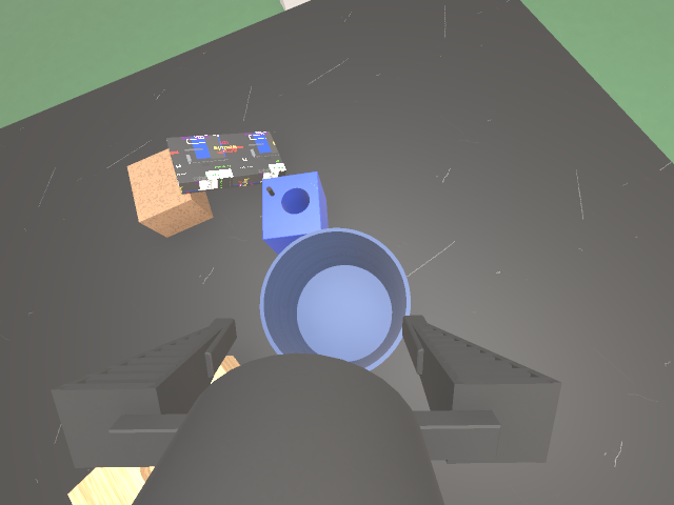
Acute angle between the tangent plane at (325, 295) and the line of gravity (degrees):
90
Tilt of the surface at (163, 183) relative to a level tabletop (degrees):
0
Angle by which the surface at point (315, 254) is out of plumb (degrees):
5
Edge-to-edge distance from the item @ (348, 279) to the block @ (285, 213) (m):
0.010
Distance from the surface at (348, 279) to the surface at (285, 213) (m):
0.103
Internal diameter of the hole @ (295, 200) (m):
0.031
